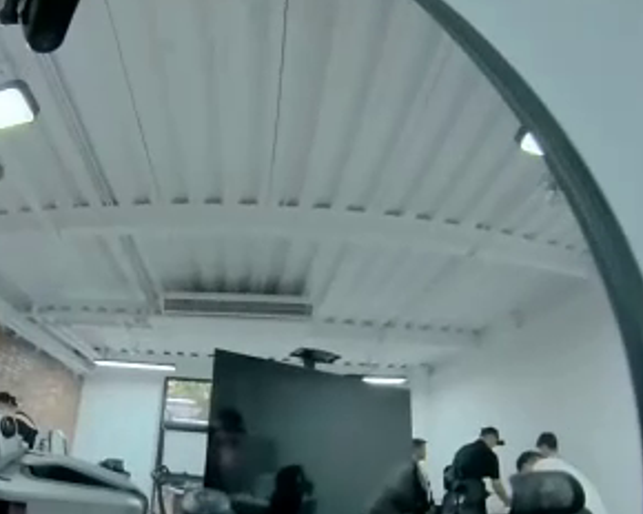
**How far does the camera sit from the spot at pixel column 364, row 406 in m?**
around 1.64 metres

**Of the spot at pixel column 143, row 103 and the spot at pixel column 171, row 388, which sits deeper in the scene?**
the spot at pixel column 171, row 388

**Where along the depth axis is the spot at pixel column 72, row 393, counting from the camera in m?**
around 3.78 metres

**Verify: the spot at pixel column 69, row 271 has smaller depth from the camera than the spot at pixel column 291, row 178. (Y/N)**
N

**Measure the straight-line distance from the spot at pixel column 72, row 393 to the spot at pixel column 69, row 271. I need it in m.**
around 2.56 metres

